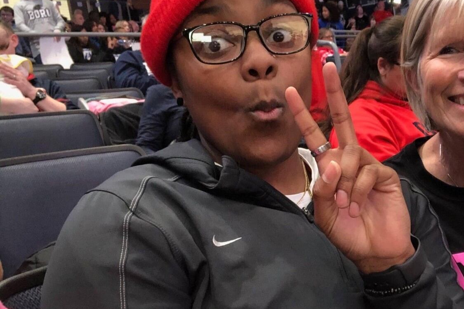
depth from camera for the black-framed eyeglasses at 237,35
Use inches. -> 28.8 inches
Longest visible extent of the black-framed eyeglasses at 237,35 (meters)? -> 0.133 meters
